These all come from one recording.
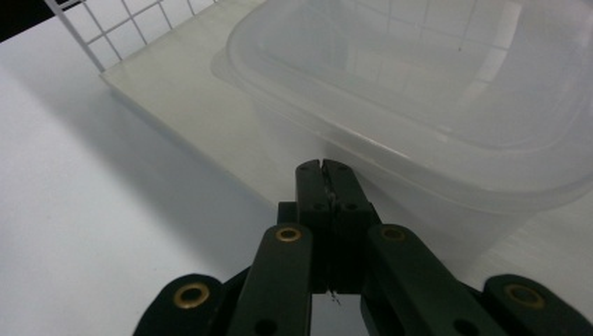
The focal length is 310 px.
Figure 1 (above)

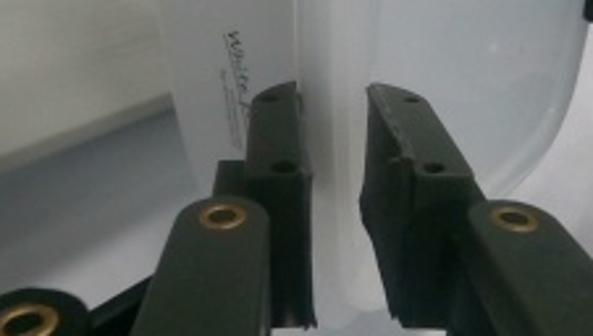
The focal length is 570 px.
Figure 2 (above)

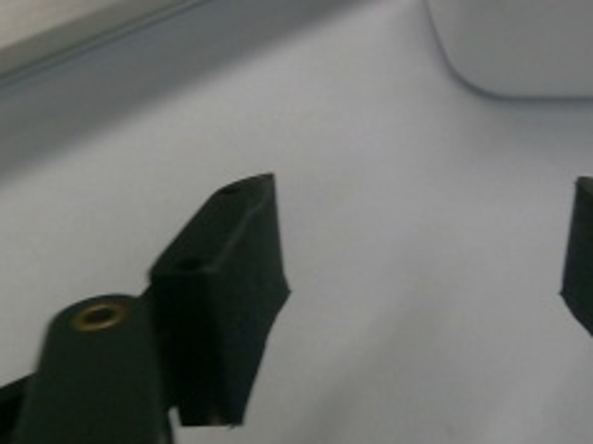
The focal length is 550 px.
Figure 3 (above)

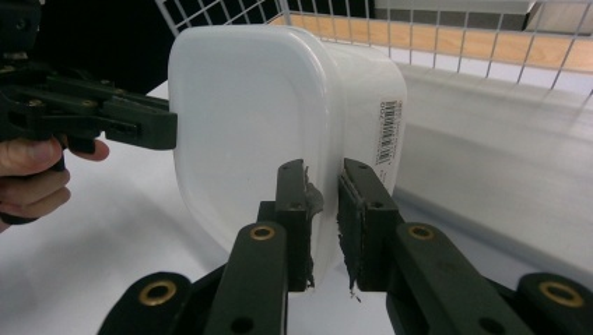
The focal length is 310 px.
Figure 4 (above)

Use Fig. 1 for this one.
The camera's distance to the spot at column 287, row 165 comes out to 6.2 inches.
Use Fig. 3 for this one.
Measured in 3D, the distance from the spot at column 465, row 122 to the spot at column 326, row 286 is 3.6 inches.
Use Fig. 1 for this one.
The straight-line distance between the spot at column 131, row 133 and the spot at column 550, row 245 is 9.4 inches.
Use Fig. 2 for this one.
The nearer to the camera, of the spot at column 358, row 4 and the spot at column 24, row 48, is the spot at column 358, row 4.
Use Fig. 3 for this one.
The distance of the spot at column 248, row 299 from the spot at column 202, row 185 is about 4.2 inches.
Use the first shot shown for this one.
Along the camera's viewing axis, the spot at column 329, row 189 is 3.6 inches out.
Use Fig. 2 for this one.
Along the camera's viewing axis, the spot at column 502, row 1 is 6.1 inches out.
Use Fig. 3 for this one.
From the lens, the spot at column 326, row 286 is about 6.5 inches away.
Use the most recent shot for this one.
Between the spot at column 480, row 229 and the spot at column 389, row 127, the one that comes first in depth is the spot at column 389, row 127.
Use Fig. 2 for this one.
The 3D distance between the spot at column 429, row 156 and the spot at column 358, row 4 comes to 1.4 inches.
